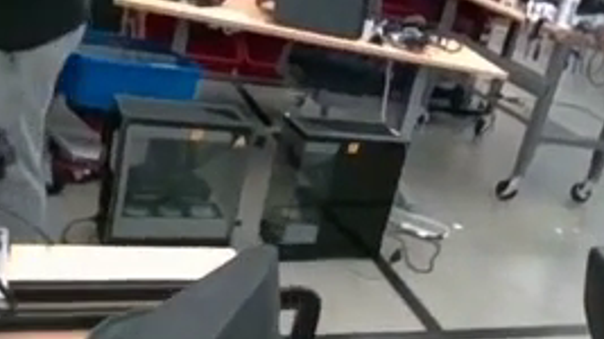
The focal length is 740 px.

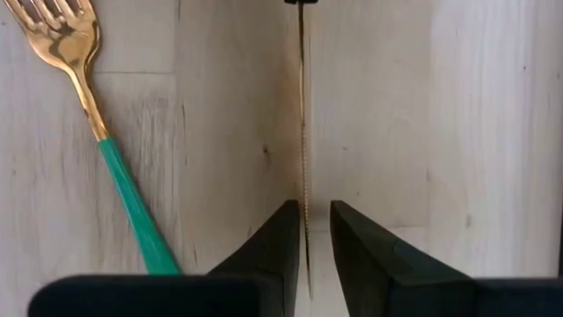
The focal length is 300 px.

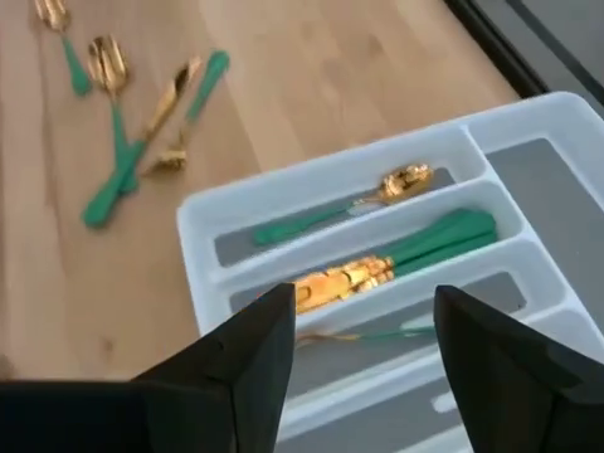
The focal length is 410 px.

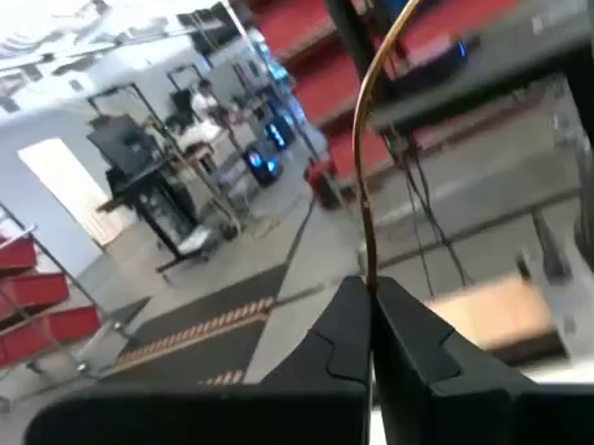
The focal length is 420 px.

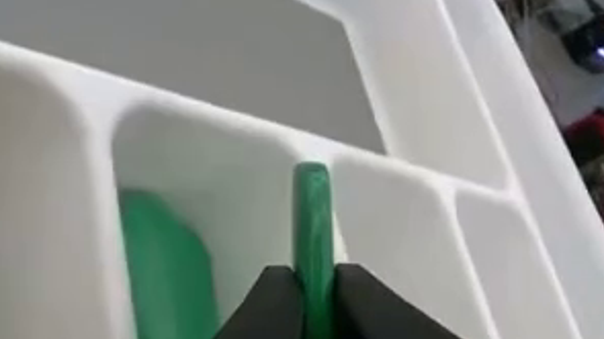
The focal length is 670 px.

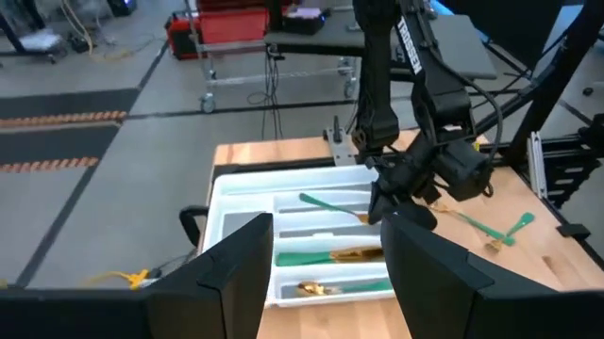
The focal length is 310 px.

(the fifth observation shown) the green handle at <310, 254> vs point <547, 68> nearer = the green handle at <310, 254>
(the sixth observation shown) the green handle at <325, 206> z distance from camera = 0.67 metres
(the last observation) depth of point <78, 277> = 1.47 metres
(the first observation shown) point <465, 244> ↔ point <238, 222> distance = 1.08 metres
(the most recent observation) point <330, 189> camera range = 0.70 metres
